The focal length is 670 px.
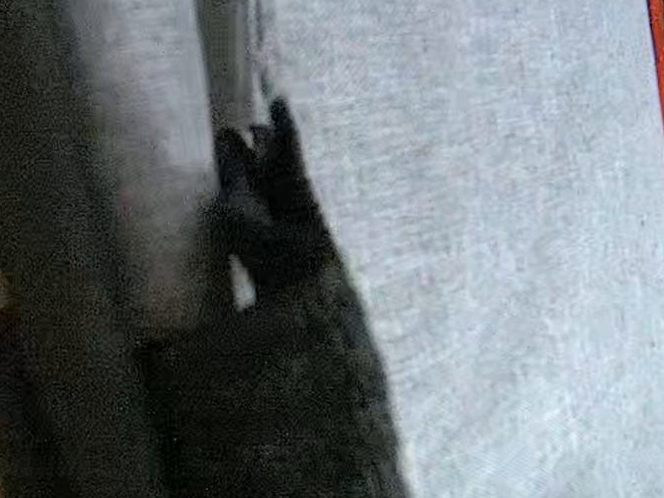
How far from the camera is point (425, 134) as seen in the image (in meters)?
0.12

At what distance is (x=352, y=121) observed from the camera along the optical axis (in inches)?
3.88

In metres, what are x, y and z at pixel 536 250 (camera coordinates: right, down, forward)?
(0.042, 0.001, 0.157)

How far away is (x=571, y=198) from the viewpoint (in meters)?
0.18

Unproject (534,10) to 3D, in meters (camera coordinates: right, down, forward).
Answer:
(0.043, -0.050, 0.167)

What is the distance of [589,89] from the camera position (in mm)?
202

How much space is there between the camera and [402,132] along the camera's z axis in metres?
0.11

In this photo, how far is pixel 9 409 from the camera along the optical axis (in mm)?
76

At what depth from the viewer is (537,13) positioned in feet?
0.55

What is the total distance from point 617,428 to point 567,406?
0.05 m

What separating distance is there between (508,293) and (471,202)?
2.2 centimetres

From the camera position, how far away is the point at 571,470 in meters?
0.17

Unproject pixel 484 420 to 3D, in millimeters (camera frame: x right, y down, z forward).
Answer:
(26, 30, 131)

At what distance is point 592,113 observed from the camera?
0.665 feet
